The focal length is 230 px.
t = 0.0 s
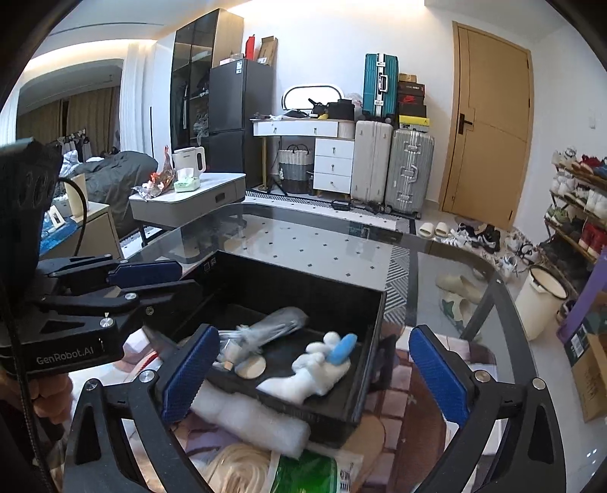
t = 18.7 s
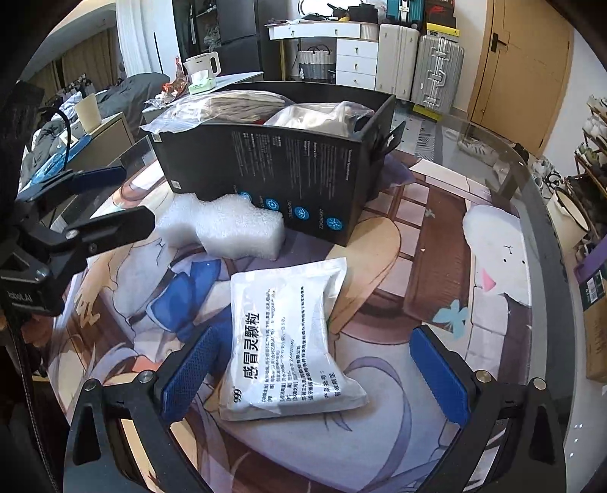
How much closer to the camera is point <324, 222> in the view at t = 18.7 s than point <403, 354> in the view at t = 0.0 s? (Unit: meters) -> 0.082
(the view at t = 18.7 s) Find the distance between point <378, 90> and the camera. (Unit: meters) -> 1.478
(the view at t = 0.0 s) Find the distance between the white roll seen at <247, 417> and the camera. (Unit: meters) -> 0.108
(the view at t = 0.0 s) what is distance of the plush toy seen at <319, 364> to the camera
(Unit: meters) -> 0.170
